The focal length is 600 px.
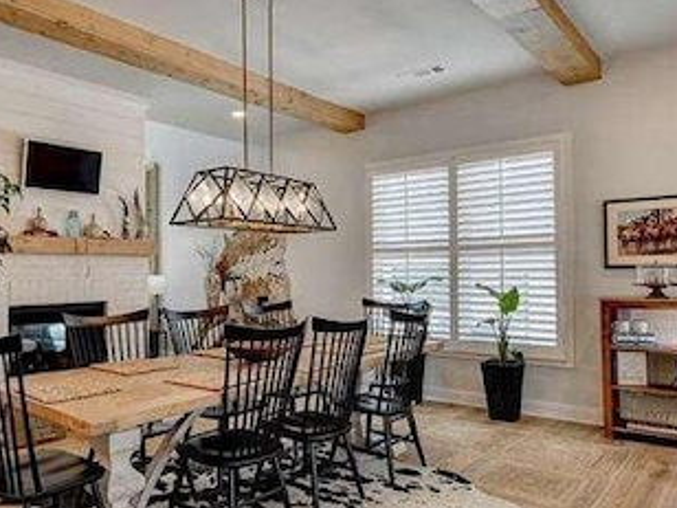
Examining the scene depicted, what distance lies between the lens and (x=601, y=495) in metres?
3.56

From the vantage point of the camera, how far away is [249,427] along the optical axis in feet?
9.59

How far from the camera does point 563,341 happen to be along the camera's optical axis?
17.4 feet

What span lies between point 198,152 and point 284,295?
3.21 m

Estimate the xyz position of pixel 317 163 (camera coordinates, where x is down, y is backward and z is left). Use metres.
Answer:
(-1.01, -6.84, 0.29)

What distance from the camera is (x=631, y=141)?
509 centimetres

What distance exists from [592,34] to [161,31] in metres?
3.07

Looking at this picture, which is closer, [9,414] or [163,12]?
[9,414]

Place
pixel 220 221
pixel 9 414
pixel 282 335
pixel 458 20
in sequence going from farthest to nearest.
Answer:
pixel 458 20, pixel 220 221, pixel 282 335, pixel 9 414

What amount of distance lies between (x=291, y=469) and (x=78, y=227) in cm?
281

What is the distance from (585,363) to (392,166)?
99.9 inches

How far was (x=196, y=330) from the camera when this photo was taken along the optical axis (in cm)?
425

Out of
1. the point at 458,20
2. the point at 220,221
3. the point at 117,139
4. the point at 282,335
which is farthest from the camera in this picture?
the point at 117,139

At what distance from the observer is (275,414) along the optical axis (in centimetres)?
311

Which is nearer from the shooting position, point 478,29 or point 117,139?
point 478,29

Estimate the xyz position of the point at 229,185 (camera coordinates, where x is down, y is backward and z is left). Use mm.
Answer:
(-374, -3297, 627)

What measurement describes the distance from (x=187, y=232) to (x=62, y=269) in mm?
4361

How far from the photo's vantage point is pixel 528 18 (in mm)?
3853

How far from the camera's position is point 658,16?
4.38m

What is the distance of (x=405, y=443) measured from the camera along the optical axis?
430 cm

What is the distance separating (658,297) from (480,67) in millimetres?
2238

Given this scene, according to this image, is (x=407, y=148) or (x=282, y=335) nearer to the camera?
(x=282, y=335)

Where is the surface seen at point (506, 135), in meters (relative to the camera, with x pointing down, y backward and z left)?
(-1.05, -5.64, -1.44)
